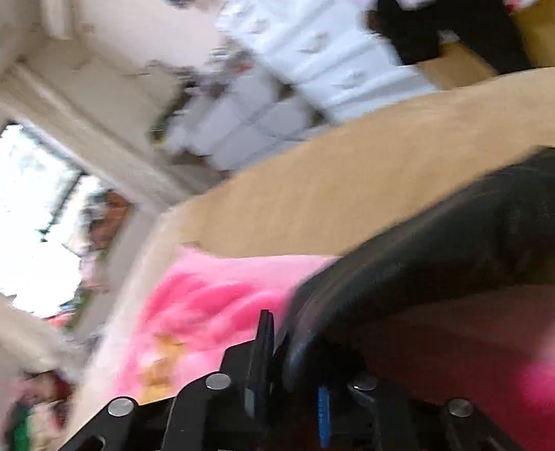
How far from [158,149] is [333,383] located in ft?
9.825

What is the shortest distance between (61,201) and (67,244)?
0.475m

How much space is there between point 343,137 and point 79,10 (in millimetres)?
2766

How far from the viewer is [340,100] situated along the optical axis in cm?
119.5

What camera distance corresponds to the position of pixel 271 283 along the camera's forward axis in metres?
0.297

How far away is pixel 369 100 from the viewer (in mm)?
1098

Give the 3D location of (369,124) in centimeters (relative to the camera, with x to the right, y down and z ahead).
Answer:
(10.4, -11.7, 34.1)

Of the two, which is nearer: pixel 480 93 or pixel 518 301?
pixel 518 301

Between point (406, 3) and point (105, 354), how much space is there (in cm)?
168.0

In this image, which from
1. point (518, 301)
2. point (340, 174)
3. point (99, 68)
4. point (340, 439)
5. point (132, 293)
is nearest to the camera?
point (340, 439)

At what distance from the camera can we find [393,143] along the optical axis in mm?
279

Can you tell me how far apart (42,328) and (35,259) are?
102.7 centimetres

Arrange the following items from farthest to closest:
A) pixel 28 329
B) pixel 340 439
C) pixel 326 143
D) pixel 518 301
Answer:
pixel 28 329, pixel 326 143, pixel 518 301, pixel 340 439

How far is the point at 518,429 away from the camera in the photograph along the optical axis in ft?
0.264

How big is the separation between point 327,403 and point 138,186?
2.808 m

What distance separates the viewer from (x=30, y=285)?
104.00 inches

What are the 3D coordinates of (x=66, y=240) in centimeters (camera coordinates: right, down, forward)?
(-232.5, 13.6, 291.6)

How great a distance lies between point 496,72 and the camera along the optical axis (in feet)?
1.865

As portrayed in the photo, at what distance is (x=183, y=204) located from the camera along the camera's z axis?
1299 mm

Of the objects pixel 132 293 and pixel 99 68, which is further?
pixel 99 68

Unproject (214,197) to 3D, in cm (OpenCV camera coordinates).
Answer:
(-16.1, -7.2, 80.0)

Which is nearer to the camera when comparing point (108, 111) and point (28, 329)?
point (28, 329)

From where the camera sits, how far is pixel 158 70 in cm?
223.1
